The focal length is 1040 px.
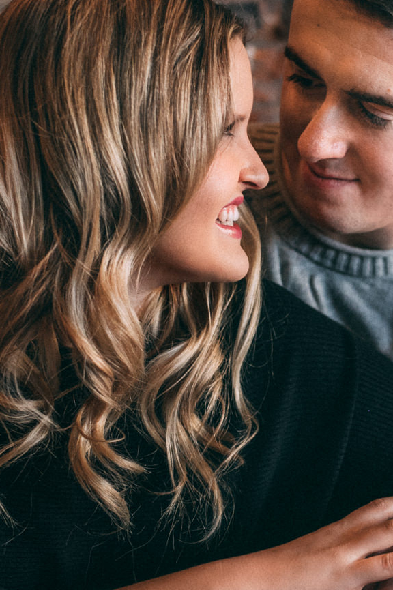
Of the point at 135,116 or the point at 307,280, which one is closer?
the point at 135,116

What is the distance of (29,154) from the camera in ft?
3.79

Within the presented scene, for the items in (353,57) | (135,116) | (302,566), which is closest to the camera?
(302,566)

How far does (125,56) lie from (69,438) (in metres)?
0.42

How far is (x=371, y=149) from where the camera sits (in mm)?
1381

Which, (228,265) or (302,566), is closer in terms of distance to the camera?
(302,566)

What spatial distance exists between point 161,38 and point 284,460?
500mm

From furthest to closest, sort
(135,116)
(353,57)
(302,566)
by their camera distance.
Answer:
(353,57) > (135,116) > (302,566)

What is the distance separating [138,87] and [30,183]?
0.16 metres

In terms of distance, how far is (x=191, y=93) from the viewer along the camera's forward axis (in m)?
1.15

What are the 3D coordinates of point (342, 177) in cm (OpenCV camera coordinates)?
(20, -16, 141)

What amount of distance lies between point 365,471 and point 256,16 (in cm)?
115

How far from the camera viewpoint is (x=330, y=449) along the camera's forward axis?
119 cm

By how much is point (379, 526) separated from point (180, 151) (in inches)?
18.0

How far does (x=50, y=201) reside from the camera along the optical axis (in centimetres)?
117

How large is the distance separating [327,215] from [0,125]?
0.50 metres

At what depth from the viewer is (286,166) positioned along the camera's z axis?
4.98 ft

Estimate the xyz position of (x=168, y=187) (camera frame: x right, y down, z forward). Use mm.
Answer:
(-30, -119, 1160)

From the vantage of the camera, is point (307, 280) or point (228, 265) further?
point (307, 280)

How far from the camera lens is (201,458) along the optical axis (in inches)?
46.0

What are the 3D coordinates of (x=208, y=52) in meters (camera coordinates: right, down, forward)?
(0.01, -0.27, 1.17)

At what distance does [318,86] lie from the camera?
141 cm

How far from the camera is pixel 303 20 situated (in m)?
1.41
